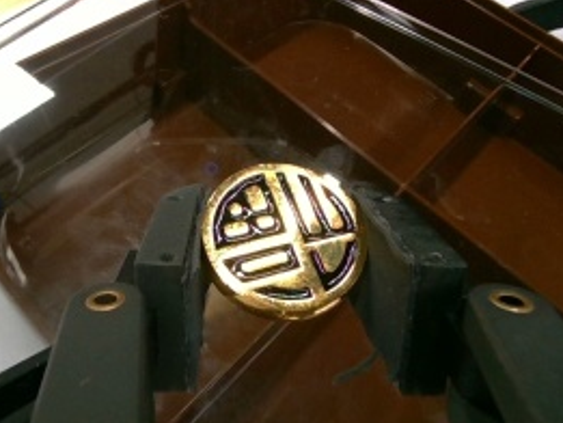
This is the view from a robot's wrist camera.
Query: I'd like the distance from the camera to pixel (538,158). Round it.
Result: Roughly 27 centimetres
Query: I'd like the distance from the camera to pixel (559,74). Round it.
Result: Roughly 24 centimetres
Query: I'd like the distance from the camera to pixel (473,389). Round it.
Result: Roughly 7 centimetres
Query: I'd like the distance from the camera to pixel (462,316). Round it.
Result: Roughly 7 centimetres
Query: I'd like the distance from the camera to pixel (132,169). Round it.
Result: Roughly 22 centimetres
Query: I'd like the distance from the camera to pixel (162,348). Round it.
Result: Roughly 7 centimetres
